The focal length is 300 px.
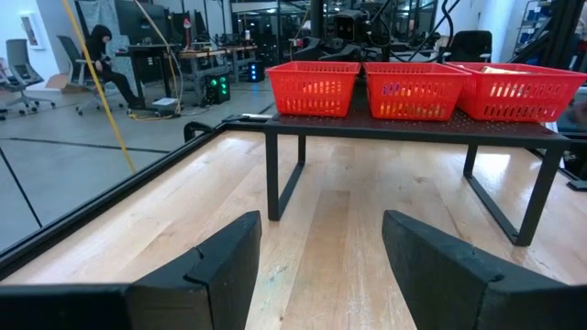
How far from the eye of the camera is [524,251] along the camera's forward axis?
0.346 metres

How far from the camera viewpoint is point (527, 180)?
0.506 metres

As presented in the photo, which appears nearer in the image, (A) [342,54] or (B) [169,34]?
(A) [342,54]

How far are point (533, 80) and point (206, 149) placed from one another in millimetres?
573

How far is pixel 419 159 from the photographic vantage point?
0.599 metres

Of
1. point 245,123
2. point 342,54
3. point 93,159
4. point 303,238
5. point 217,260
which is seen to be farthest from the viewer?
point 93,159

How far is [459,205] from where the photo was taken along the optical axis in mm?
439

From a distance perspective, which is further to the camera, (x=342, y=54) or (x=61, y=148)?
(x=61, y=148)

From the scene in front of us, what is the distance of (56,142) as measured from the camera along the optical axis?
10.785 ft

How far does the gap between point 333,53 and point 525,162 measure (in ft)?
1.398

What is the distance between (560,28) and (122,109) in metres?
5.197

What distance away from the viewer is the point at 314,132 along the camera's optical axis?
1.123 feet

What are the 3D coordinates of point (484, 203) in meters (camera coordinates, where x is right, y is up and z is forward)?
(0.282, -0.053, 0.440)

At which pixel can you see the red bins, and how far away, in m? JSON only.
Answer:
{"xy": [415, 90], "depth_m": 0.342}

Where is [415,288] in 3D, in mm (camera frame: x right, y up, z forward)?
(34, -34, 83)

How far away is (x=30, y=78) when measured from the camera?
15.567 ft

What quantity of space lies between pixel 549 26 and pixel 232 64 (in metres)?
5.963

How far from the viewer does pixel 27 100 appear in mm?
4596
